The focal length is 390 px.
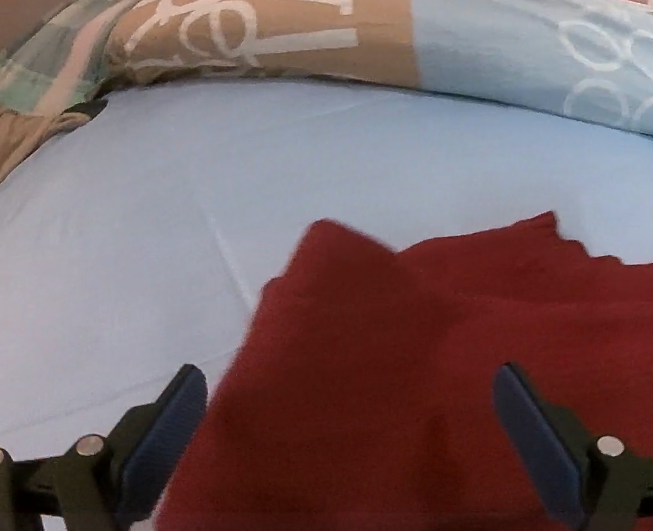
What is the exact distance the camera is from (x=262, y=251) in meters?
0.263

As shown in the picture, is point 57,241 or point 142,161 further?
point 142,161

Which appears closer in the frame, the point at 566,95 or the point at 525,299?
the point at 525,299

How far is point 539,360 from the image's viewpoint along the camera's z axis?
0.533 feet

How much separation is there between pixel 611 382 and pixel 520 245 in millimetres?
110

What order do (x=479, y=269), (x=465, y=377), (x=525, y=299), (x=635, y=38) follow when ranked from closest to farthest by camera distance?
(x=465, y=377), (x=525, y=299), (x=479, y=269), (x=635, y=38)

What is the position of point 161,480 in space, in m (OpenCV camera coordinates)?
(-0.041, 0.053, 0.079)

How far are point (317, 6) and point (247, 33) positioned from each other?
0.353ft

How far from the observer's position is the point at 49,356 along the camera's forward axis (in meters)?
0.207

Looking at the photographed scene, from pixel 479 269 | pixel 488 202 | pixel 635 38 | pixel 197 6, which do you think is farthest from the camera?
pixel 197 6

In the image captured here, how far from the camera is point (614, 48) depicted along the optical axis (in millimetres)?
327

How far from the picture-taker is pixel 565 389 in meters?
0.150

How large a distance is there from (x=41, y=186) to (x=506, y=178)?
20.51 inches

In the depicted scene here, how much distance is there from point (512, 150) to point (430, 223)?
151 mm

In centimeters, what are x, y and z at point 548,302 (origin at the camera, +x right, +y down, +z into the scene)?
(12.8, 2.2, 19.8)

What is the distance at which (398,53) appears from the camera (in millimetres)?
418

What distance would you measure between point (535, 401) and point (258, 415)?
9.1 centimetres

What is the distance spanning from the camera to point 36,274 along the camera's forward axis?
0.880 feet

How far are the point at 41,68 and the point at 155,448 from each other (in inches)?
35.73

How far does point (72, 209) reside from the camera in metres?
0.334

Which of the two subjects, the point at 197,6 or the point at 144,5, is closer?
the point at 197,6

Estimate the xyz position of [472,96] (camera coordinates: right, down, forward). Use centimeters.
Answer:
(18.4, -21.5, 43.8)

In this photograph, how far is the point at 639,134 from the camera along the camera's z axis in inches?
14.36
